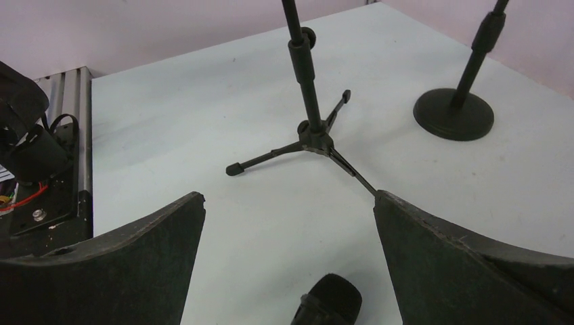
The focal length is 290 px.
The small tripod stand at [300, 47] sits 0.14m from the gripper's fingertips.
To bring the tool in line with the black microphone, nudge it right.
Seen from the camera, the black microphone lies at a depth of 0.23m.
